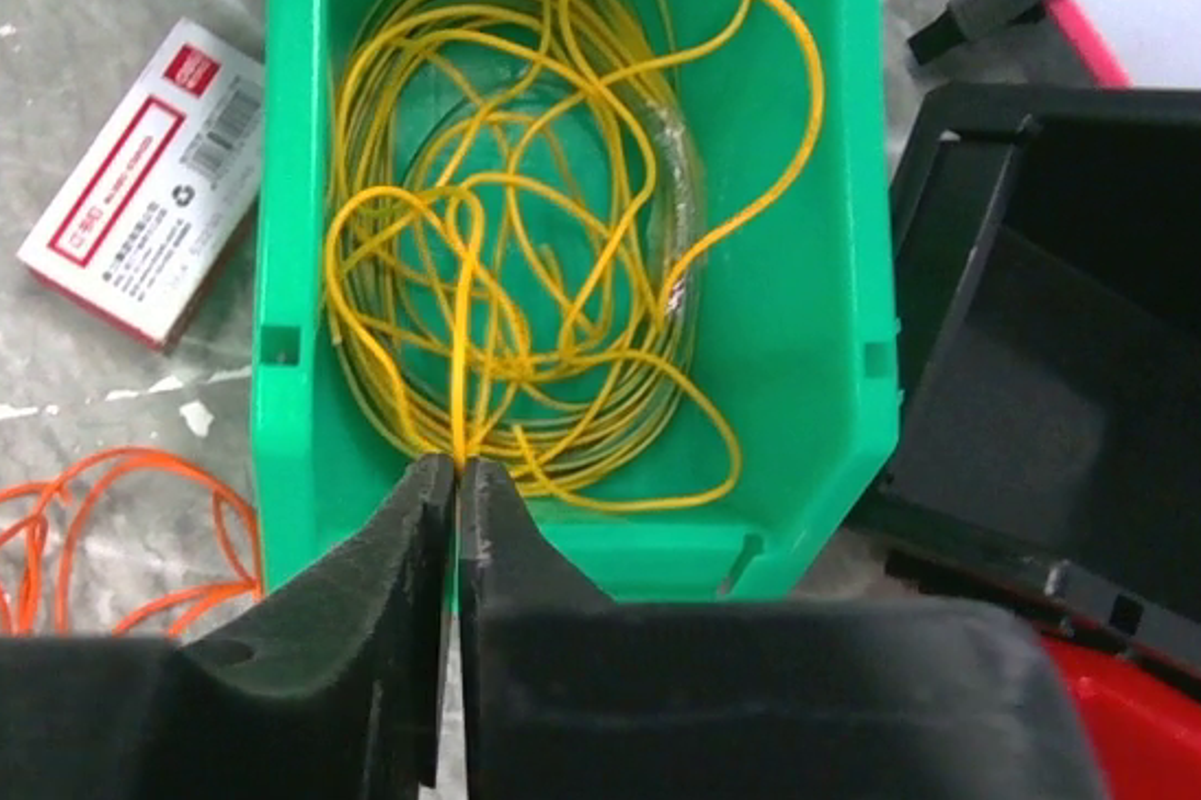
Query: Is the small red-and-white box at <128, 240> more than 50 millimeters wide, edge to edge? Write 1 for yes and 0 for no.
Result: 0
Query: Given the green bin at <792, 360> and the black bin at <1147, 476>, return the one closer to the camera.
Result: I'd say the green bin.
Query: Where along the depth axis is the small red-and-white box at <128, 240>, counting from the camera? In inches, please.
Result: The depth is 8.5 inches.
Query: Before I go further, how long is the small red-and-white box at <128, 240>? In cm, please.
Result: It's 6.9 centimeters long.
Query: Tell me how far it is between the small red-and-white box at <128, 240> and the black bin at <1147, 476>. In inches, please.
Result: About 11.6 inches apart.
